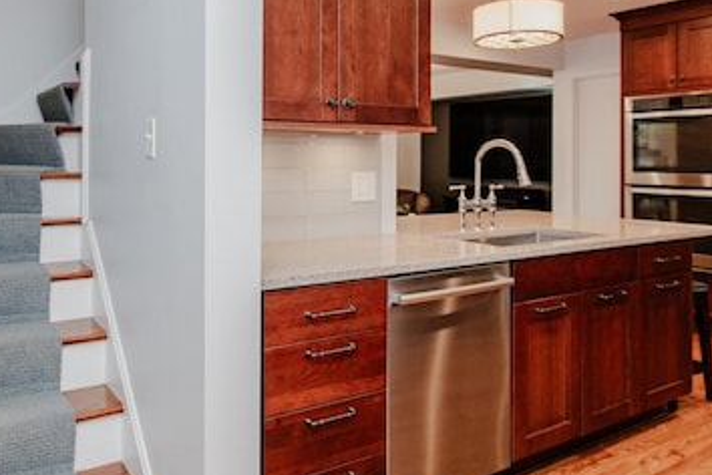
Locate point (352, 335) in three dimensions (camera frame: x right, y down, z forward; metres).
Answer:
(-0.02, 0.29, 1.99)

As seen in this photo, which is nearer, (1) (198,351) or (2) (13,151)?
(1) (198,351)

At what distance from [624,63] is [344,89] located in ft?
12.6

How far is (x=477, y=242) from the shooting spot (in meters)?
2.77

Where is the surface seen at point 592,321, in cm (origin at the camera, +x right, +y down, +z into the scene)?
(96, 33, 276)

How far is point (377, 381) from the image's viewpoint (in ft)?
6.77

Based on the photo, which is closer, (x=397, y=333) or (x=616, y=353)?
(x=397, y=333)

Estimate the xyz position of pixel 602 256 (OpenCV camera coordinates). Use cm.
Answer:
(102, 6, 278)

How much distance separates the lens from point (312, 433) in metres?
1.92

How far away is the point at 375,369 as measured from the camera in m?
2.05

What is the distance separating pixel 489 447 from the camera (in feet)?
8.00

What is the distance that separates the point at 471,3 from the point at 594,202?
8.15 feet

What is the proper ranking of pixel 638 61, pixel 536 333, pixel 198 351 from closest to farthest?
pixel 198 351 → pixel 536 333 → pixel 638 61

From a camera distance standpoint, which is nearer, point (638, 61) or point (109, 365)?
point (109, 365)

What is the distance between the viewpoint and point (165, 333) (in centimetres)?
183

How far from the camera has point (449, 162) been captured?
7.45 metres

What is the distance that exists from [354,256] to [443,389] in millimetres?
538

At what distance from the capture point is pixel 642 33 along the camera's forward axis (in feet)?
16.6

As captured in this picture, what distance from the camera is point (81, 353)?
222 centimetres

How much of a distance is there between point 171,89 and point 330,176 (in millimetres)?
1075

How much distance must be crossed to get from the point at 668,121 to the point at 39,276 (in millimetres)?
4525

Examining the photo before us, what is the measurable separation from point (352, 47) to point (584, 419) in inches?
70.3

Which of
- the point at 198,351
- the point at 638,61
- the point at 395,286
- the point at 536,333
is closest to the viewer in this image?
the point at 198,351
